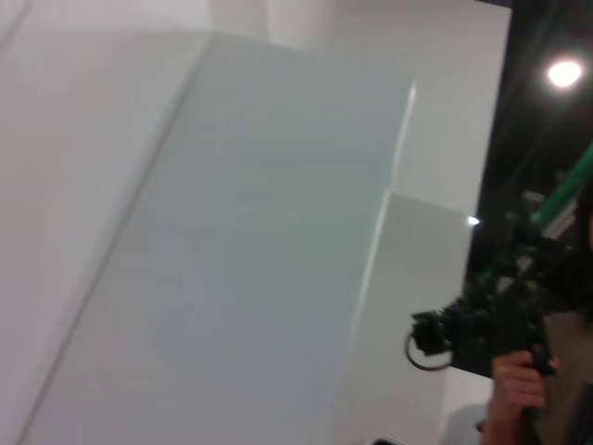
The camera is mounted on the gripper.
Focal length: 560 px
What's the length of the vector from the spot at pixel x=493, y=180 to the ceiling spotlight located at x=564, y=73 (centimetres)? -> 98.7
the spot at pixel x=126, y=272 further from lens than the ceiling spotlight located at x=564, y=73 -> No
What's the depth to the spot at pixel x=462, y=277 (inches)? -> 73.2
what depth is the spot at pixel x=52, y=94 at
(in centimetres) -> 66.1
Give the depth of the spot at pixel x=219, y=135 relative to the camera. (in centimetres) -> 94.5
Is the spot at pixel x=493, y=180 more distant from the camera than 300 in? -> No
